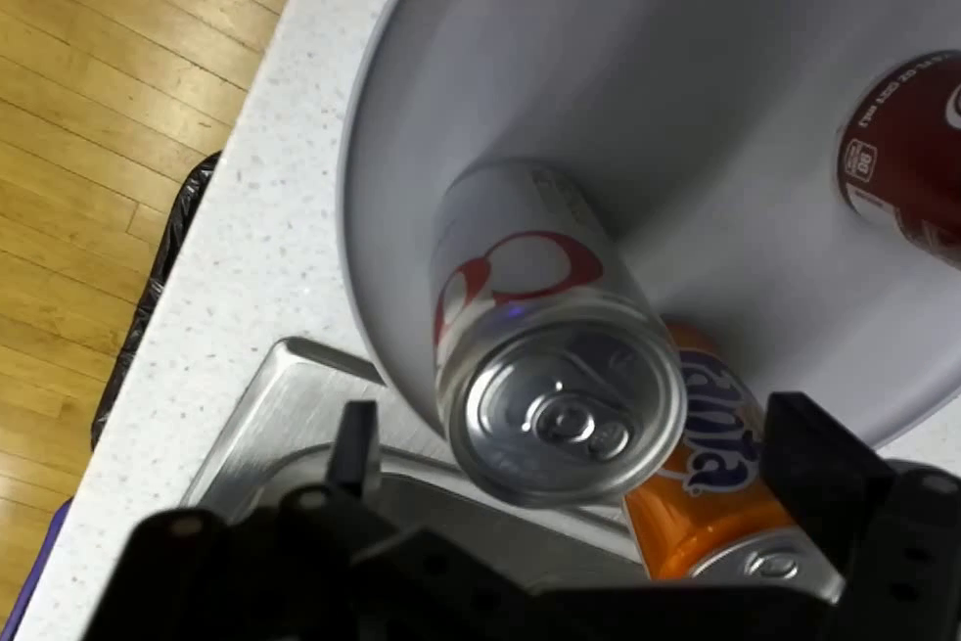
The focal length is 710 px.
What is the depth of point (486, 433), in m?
0.160
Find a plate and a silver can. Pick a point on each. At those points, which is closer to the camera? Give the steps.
Plate: at (680, 99), depth ≈ 22.8 cm
Silver can: at (559, 380), depth ≈ 15.4 cm
Depths: 15.4 < 22.8
Closer: silver can
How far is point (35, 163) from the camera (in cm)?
106.5
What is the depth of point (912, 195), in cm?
20.7
